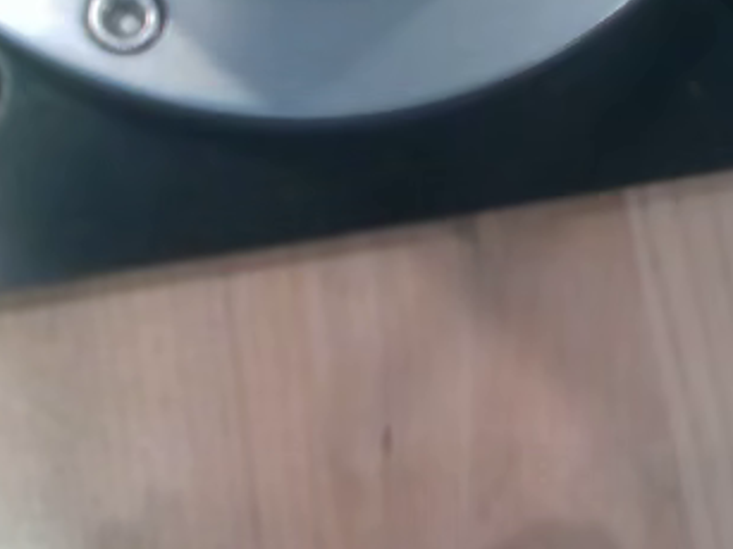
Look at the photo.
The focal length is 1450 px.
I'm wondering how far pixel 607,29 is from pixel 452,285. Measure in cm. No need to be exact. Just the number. 4
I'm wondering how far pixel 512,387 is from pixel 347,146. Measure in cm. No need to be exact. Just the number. 4
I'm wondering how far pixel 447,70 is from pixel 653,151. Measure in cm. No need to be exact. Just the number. 3
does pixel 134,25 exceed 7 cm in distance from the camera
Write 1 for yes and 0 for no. 1
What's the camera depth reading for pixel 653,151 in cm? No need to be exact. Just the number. 18
